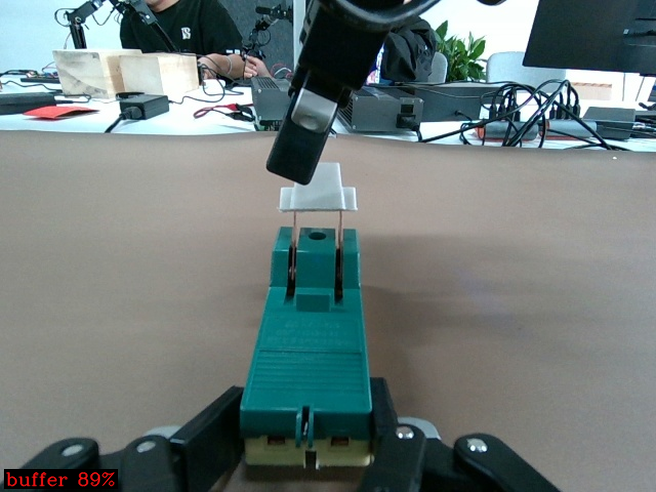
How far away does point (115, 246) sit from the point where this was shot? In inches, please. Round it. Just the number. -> 11
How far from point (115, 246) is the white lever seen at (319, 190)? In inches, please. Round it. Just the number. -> 6
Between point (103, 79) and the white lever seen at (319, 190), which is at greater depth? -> point (103, 79)
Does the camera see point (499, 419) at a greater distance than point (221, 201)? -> Nope
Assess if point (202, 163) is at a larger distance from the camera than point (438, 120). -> Nope
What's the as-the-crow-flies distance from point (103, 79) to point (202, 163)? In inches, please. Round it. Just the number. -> 24
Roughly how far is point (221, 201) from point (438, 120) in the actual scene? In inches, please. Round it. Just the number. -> 22
